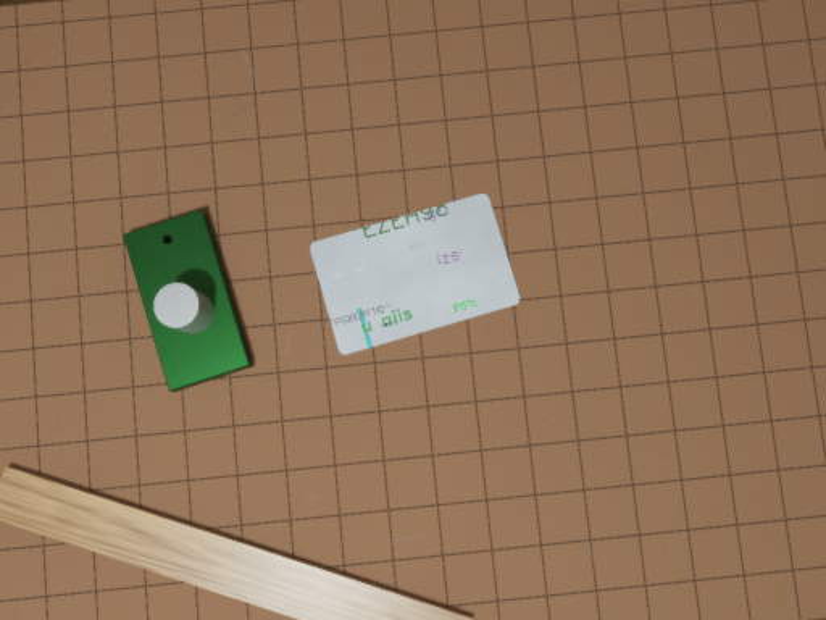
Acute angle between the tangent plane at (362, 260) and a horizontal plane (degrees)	0°
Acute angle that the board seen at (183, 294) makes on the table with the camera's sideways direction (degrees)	72°
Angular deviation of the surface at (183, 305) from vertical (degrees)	90°
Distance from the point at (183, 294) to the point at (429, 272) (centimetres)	11.1 centimeters
